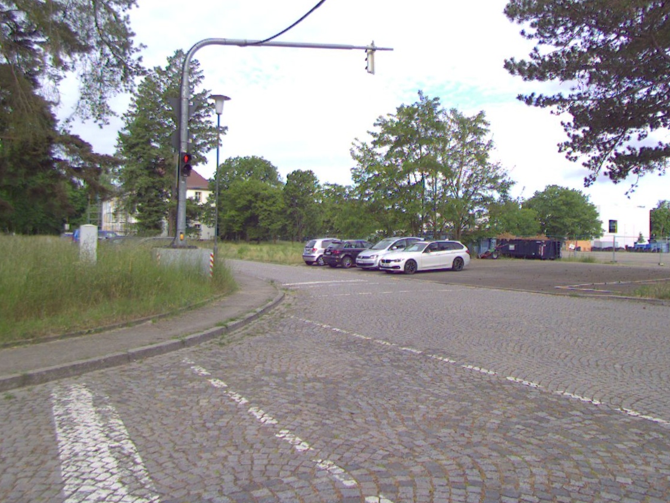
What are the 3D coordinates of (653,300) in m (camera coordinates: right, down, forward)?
(7.95, 1.17, 14.74)

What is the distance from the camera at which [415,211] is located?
1544 inches

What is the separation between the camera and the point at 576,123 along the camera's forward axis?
21.7 metres

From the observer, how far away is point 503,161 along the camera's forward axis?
40.8m

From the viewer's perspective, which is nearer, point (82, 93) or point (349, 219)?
point (82, 93)

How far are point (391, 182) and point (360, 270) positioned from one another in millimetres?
11645

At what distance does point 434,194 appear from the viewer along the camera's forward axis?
37424mm

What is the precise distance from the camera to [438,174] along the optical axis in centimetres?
4204

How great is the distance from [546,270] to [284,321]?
16837mm

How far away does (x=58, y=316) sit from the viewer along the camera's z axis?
8557mm

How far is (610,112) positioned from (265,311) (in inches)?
607

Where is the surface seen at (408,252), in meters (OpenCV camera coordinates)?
(3.32, 0.01, 26.45)

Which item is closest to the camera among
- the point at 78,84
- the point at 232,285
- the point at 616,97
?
the point at 78,84

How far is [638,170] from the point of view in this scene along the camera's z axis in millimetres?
23735

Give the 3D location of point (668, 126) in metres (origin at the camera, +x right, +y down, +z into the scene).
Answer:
(14.20, -5.15, 24.75)

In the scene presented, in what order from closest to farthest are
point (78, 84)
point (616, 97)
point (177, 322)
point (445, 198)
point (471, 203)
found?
point (177, 322), point (78, 84), point (616, 97), point (445, 198), point (471, 203)

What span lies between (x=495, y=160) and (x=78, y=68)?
3458cm

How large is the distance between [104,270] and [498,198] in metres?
35.4

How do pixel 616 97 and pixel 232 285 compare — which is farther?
pixel 616 97

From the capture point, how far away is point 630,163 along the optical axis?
77.3 ft

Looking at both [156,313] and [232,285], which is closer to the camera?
[156,313]

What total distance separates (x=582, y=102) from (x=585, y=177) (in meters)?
6.21

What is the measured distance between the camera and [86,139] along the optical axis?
26.7 meters
